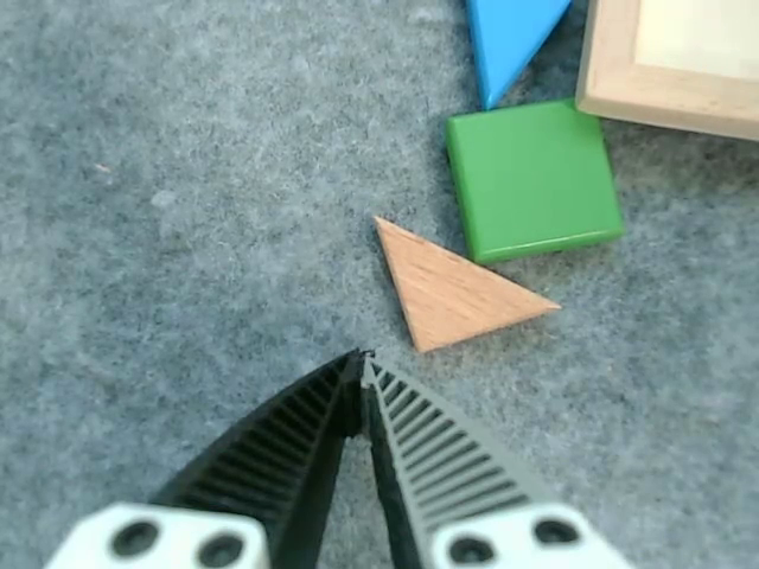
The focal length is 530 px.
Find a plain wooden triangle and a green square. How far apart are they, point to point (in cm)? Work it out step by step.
Plain wooden triangle: at (451, 292), depth ≈ 12.6 cm
Green square: at (535, 178), depth ≈ 12.6 cm
Offset across the image ≈ 3.3 cm
Depth offset = 12.6 - 12.6 = 0.0 cm
Distance = √(offset across the image² + depth offset²) = √(3.3² + 0.0²) = 3.3 cm
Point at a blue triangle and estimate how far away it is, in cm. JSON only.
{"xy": [504, 36], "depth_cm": 12.9}
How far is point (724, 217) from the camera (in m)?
0.131
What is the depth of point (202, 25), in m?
0.143
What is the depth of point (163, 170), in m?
0.141
